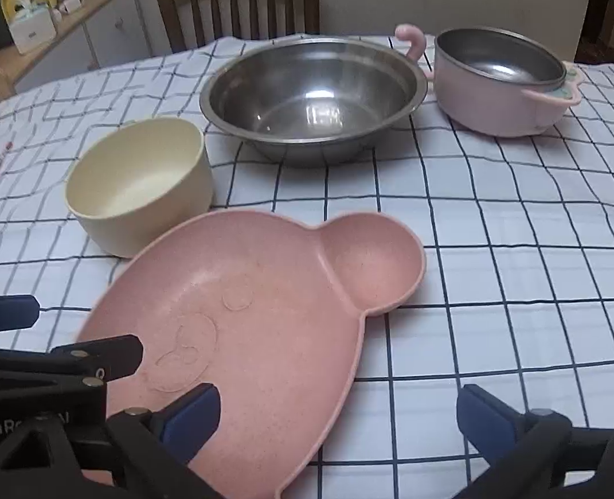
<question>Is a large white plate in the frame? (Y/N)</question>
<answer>N</answer>
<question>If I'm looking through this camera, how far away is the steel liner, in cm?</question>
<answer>about 28.8 centimeters</answer>
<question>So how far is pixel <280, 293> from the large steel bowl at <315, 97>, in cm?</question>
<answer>about 22.5 centimeters</answer>
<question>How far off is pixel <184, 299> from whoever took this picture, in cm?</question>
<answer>about 25.5 centimeters</answer>
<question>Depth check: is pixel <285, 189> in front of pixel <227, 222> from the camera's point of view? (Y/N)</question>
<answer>N</answer>
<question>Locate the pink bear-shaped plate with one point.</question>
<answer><256, 334></answer>
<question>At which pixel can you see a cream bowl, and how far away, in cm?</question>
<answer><141, 186>, 33.4 centimeters</answer>
